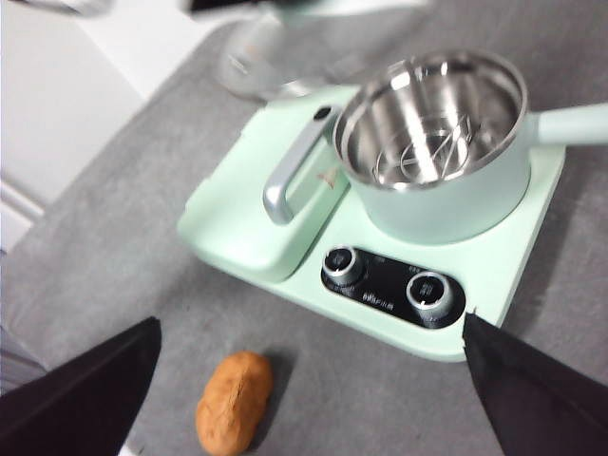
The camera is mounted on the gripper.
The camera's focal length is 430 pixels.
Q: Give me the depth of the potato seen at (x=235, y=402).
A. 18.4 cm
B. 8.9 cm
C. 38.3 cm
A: C.
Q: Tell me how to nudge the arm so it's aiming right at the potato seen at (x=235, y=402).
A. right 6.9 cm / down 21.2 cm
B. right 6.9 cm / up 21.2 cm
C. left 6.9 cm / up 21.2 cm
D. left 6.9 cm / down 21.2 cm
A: D.
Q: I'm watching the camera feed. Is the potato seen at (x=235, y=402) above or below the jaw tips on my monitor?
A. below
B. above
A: A.
